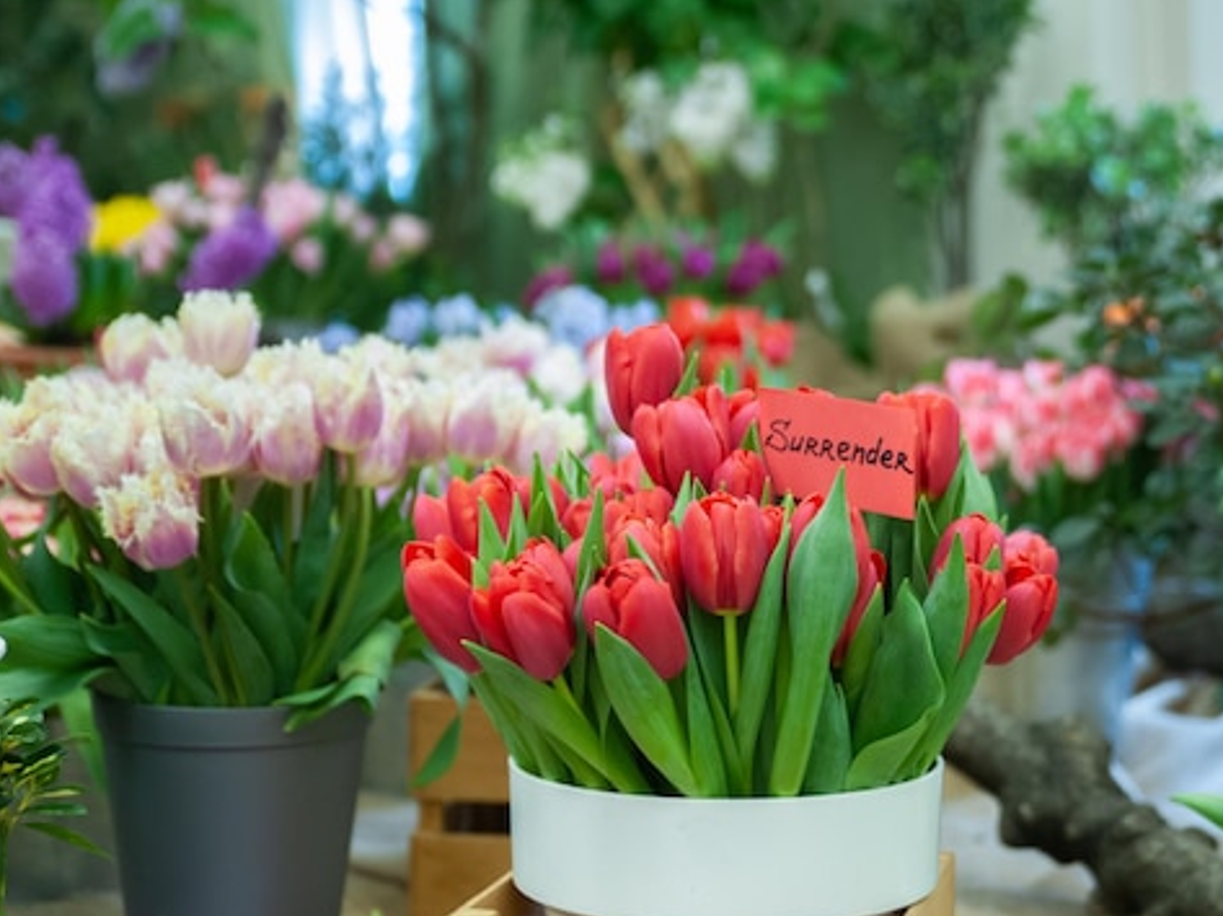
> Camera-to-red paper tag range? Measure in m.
2.03 m
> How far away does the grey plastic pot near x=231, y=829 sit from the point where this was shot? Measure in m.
2.37 m
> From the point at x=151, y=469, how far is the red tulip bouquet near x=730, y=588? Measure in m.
0.53 m
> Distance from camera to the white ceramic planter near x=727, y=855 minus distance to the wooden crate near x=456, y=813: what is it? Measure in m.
-0.85 m
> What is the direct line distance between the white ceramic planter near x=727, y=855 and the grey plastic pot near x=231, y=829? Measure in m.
0.56 m
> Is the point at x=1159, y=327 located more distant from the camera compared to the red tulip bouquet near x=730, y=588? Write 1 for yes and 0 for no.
1
